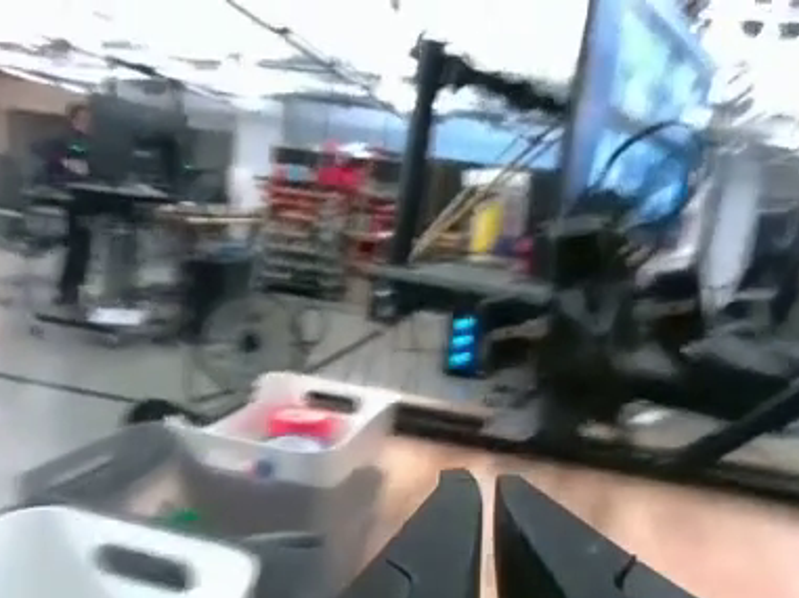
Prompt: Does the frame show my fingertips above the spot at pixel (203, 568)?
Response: yes

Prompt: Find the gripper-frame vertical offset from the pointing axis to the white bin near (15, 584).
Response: down: 17.9cm

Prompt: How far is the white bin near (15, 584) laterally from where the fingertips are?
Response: left: 24.0cm

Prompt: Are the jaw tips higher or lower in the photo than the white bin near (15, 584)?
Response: higher

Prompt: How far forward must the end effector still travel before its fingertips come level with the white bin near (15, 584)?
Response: 21.9cm

